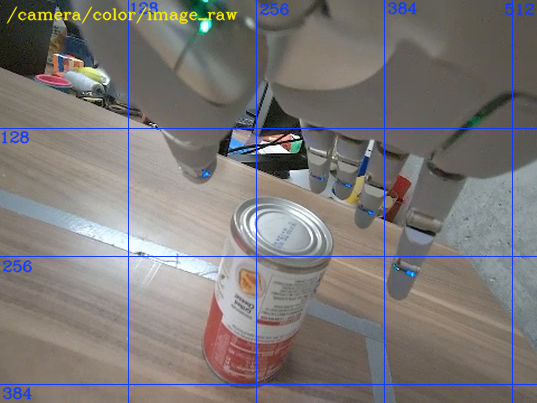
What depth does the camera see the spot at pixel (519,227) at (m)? Roughly 0.33 m
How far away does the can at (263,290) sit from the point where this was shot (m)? Roughly 0.14 m
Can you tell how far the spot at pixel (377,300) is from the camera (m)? Roughly 0.26 m
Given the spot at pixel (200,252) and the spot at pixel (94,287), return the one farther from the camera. The spot at pixel (200,252)
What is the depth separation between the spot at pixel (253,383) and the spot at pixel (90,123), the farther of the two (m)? Roughly 0.26 m
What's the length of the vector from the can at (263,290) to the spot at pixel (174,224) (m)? Roughly 0.18 m
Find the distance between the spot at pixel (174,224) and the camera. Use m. Roughly 0.28 m
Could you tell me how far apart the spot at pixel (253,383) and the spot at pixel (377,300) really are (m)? Roughly 0.16 m
